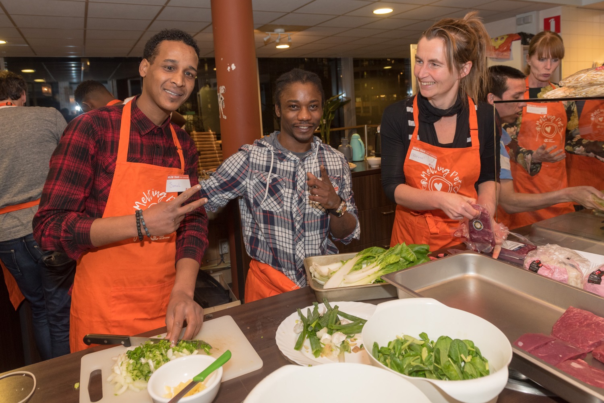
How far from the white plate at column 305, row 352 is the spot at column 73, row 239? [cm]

75.8 cm

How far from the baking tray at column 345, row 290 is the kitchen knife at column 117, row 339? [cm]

59.7 cm

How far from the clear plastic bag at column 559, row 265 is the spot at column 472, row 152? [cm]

70.5 cm

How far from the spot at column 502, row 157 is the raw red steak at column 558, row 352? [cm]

84.8 cm

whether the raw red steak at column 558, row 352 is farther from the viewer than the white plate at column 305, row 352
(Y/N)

N

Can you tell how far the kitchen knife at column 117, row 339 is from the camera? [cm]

135.4 cm

